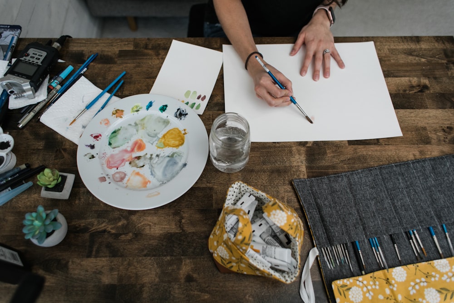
| depth to the crumpled paper towel at (74, 108) | 801 millimetres |
| range to the smaller white paper at (189, 74) | 853 millimetres |
| camera depth of the yellow floral fabric pouch at (243, 237) | 557 millimetres |
